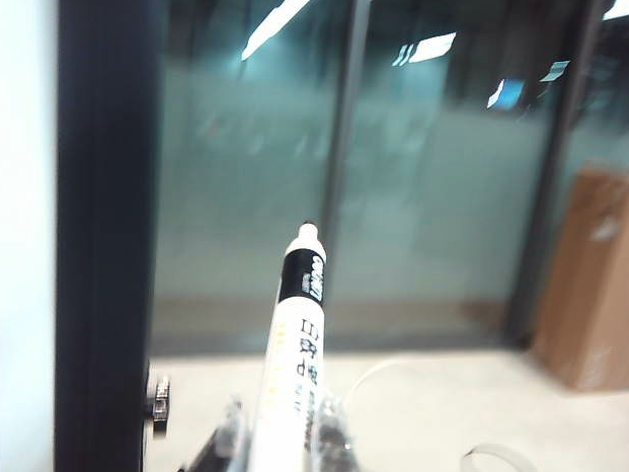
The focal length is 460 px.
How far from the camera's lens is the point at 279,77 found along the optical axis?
4.898ft

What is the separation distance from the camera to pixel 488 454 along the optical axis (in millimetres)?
1410

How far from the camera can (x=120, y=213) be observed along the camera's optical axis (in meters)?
0.17

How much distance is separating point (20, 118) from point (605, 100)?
193.9 cm

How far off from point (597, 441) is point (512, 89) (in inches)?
47.28

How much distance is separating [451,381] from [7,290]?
1.80 meters

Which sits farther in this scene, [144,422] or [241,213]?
[241,213]

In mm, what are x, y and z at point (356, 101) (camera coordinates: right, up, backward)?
(144, 465, -1590)

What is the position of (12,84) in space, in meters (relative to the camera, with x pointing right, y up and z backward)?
(-0.102, 0.051, -0.157)

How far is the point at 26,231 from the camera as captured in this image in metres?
0.17

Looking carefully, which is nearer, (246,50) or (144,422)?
(144,422)

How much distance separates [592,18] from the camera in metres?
1.55

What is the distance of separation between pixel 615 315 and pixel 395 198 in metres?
0.82

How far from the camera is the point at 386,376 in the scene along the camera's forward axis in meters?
1.82

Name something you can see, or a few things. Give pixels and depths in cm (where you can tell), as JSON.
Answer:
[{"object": "whiteboard", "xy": [19, 244], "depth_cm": 17.3}, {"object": "glass wall", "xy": [399, 192]}, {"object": "cardboard box", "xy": [592, 284], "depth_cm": 150.7}, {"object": "pen", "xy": [299, 325], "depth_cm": 11.3}]

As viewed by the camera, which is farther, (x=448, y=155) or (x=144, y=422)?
(x=448, y=155)

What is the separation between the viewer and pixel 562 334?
1638 mm

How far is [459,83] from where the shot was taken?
1.61 meters
